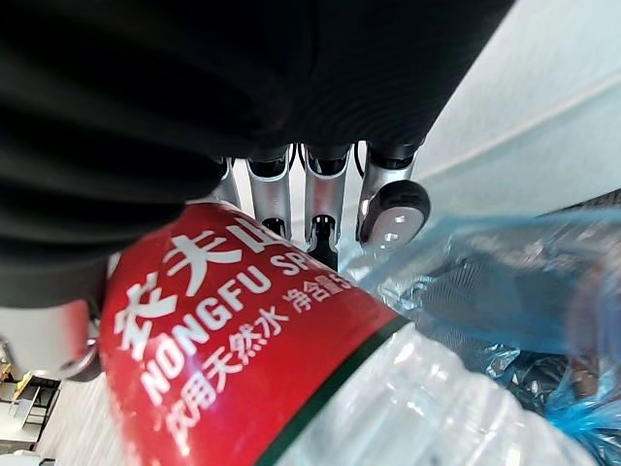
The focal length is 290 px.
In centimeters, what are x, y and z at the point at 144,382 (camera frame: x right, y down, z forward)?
(-3.7, 3.2, 6.9)

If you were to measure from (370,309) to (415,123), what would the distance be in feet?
0.157

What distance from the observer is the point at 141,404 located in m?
0.069

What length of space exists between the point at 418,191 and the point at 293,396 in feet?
0.277

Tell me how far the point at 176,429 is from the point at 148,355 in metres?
0.017

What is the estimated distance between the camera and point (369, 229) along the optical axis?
0.395 ft

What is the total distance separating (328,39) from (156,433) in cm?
8.7

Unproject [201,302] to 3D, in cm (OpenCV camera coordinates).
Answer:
(-2.4, 1.4, 7.1)

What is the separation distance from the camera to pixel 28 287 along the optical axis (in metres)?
0.062

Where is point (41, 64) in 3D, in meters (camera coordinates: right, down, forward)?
(-0.034, -0.023, 0.037)

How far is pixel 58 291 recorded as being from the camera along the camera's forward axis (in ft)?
0.214

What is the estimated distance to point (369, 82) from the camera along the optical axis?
59mm

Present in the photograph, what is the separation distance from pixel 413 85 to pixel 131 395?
0.096 meters

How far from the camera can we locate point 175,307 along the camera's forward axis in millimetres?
71

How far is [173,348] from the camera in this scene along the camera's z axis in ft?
0.219

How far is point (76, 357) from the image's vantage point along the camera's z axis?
0.266 ft

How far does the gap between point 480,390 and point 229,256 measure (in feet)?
0.229

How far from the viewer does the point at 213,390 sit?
6.1 cm
